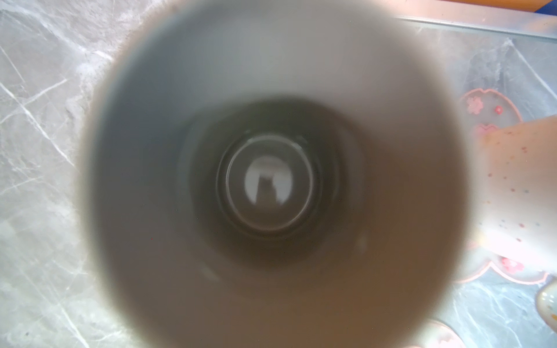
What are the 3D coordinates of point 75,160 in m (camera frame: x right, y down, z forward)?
(-0.165, -0.008, 0.164)

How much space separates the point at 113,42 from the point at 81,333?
0.228 m

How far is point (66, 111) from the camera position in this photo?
16.6cm

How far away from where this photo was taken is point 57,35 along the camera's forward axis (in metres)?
0.170

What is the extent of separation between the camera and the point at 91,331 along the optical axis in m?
0.157

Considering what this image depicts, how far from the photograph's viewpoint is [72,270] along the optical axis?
159 millimetres

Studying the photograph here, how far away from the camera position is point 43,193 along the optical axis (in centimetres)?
16.2

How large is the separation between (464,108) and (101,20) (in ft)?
1.060

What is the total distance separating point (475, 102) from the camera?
0.169 m

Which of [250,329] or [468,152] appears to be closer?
[250,329]

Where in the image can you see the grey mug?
(271, 180)

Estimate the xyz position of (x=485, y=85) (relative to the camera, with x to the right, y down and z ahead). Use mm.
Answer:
(187, -70, 170)

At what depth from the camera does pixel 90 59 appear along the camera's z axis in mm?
169

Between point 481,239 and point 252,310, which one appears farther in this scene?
point 481,239

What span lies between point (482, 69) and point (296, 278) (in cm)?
22.9

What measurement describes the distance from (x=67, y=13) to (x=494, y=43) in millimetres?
377

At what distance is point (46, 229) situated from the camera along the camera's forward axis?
0.161m
